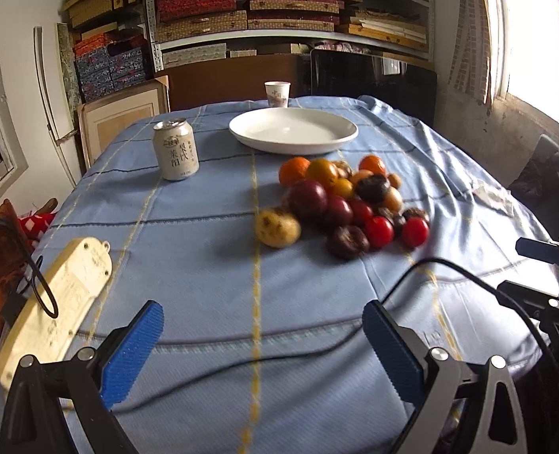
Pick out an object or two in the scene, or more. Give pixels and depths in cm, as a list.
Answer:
- white plate (294, 131): 49.8 cm
- can (176, 149): 32.3 cm
- paper cup (277, 94): 61.2 cm
- desk (226, 291): 20.4 cm
- fruits (345, 204): 25.7 cm

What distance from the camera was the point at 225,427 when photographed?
109 mm

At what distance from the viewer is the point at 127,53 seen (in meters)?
1.028

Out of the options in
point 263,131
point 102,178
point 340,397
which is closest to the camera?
point 340,397

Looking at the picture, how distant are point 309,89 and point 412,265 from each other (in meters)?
1.428

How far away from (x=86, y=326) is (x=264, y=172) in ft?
1.041

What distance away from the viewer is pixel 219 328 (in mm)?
173

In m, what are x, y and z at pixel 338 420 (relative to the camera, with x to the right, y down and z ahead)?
(0.037, 0.113, 0.107)

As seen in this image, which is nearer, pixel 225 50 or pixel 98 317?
pixel 98 317

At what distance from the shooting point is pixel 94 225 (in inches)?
10.92

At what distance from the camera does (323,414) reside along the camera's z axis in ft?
0.363

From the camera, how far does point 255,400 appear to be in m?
0.126

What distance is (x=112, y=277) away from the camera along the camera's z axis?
215mm

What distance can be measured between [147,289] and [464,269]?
1.091 ft

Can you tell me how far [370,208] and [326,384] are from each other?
19.8cm

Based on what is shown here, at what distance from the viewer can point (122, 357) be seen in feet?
0.203

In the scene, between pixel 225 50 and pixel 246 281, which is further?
pixel 225 50

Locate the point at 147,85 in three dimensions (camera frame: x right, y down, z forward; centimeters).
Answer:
(-76.4, -85.6, 111.9)
